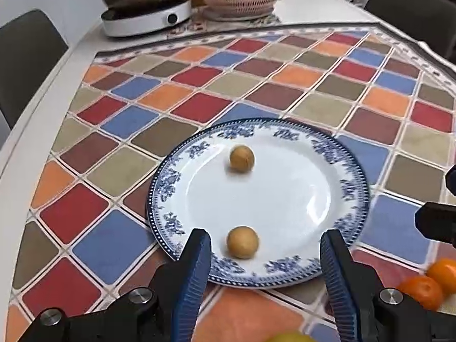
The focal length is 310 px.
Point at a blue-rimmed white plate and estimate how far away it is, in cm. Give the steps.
Position in the image: (307, 185)
Endpoints: (148, 203), (369, 203)
Apparent size = 369 - 148 = 221 px
True size: about 21.0 cm
Distance = focal length * true size / apparent size = 310 * 21.0 / 221 = 29.5 cm
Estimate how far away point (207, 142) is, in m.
0.357
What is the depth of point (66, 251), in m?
0.253
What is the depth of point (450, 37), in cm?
62.4
